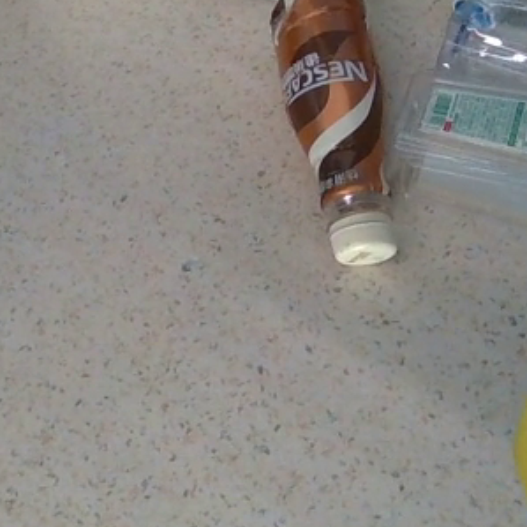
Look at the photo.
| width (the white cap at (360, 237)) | 0.030 metres |
